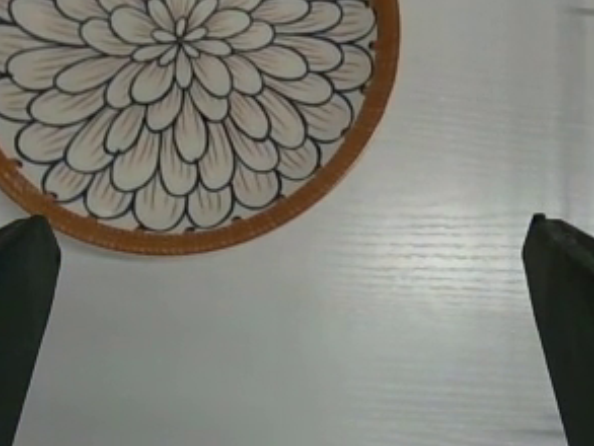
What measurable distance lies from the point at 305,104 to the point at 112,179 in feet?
0.310

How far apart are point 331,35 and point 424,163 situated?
0.075m

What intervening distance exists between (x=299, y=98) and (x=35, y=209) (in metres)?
0.127

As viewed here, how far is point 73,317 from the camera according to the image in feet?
1.202

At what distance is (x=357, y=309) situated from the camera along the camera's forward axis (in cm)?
37.1

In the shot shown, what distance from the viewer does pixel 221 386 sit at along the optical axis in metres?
0.367

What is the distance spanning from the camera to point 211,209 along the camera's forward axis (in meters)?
0.357

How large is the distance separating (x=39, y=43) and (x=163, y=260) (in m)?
0.116

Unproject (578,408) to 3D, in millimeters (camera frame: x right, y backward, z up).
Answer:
(44, -125, -29)

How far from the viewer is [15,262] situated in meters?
0.136

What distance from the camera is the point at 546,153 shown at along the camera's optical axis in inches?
14.87

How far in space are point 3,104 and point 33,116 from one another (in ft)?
0.046

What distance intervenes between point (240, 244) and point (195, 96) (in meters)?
0.077

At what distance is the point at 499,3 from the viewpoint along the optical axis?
1.254 feet

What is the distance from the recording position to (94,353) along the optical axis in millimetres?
366

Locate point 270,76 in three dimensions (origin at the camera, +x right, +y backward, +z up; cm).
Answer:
(-1.2, -37.2, 7.0)

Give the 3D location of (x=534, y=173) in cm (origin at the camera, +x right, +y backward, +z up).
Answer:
(11.4, -37.7, 2.4)

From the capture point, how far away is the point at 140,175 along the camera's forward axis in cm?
36.5
